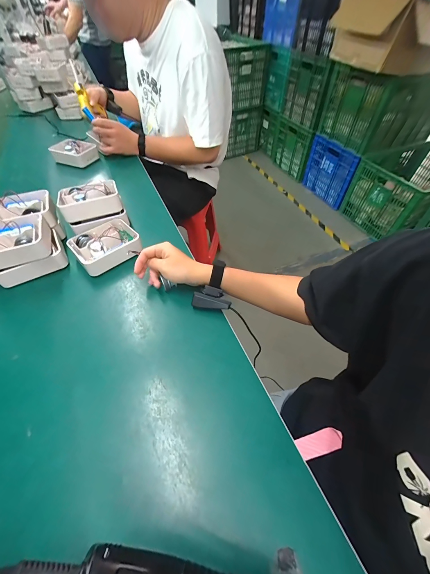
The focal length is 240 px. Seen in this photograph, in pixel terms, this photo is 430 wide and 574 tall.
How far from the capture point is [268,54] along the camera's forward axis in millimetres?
1639

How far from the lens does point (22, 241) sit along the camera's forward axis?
0.44 meters

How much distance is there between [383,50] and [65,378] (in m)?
1.70

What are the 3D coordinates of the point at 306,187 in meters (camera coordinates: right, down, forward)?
(0.683, -0.741, 1.783)

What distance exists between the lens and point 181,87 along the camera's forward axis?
0.71 m

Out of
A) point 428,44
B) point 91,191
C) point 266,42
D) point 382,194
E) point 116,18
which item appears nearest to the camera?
point 91,191

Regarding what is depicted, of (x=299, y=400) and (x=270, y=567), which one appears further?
(x=299, y=400)

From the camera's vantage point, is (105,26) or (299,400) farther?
(105,26)

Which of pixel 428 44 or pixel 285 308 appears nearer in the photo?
pixel 285 308

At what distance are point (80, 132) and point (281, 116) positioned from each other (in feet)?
4.94

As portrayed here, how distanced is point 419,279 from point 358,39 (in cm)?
150.7

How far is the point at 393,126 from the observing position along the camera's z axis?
1.34 m

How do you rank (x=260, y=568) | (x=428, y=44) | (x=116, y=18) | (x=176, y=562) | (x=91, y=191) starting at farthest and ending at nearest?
1. (x=428, y=44)
2. (x=116, y=18)
3. (x=91, y=191)
4. (x=260, y=568)
5. (x=176, y=562)

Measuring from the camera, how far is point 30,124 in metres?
0.95

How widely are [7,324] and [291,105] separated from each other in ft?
6.76

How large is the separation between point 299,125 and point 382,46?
0.56 meters

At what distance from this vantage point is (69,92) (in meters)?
1.01

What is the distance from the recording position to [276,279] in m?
0.45

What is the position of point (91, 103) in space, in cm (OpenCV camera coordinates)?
(-41.8, -61.8, 80.8)

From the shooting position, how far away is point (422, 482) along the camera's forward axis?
210 millimetres

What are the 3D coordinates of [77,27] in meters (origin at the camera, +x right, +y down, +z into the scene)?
(-0.848, -1.594, 1.476)

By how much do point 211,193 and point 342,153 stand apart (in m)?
1.05

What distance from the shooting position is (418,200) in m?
1.27
